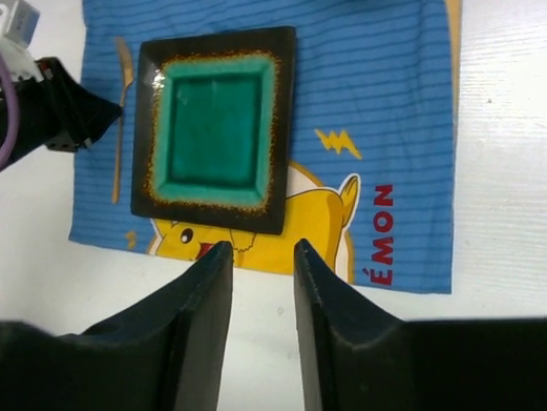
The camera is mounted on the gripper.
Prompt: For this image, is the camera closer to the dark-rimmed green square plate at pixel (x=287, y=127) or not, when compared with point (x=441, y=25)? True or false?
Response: false

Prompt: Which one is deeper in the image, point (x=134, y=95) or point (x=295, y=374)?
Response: point (x=134, y=95)

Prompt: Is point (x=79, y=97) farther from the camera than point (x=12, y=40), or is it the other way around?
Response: point (x=79, y=97)

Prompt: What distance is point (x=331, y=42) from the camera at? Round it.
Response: 15 inches

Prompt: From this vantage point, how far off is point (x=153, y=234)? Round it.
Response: 20 inches

